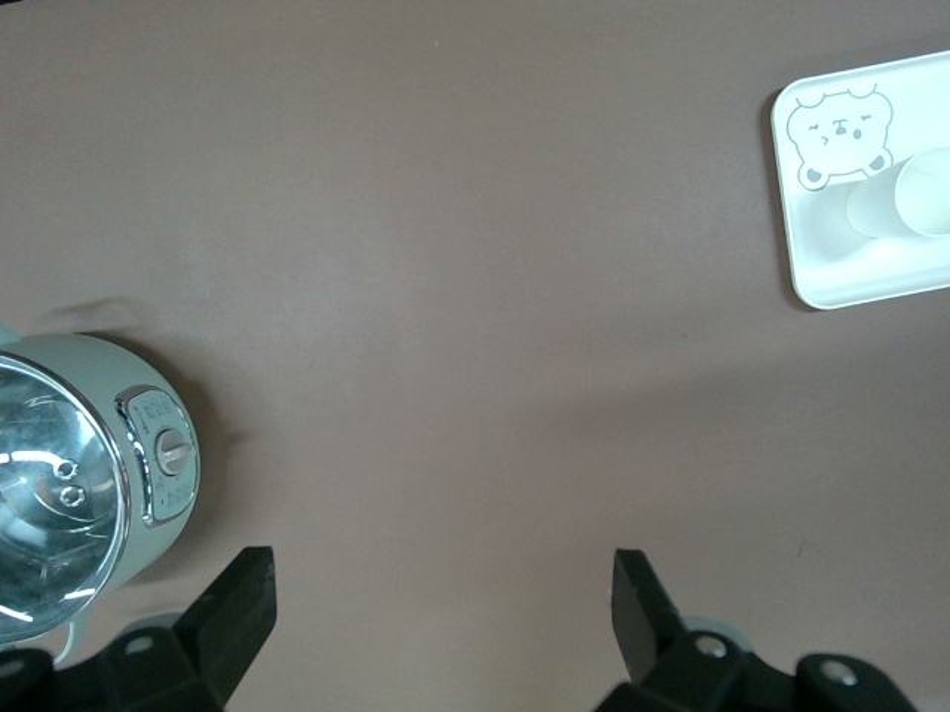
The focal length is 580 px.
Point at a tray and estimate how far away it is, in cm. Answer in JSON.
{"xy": [849, 125], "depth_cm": 55.1}
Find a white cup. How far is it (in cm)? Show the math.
Location: (906, 200)
Edge pixels: (898, 163), (898, 236)
Size in pixels = 236 - 163 = 73 px
Physical size: about 6.4 cm
Distance = focal length * physical size / size in pixels = 580 * 6.4 / 73 = 50.8 cm
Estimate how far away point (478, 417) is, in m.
0.580
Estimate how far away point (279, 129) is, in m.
0.552
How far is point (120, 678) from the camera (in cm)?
9.5
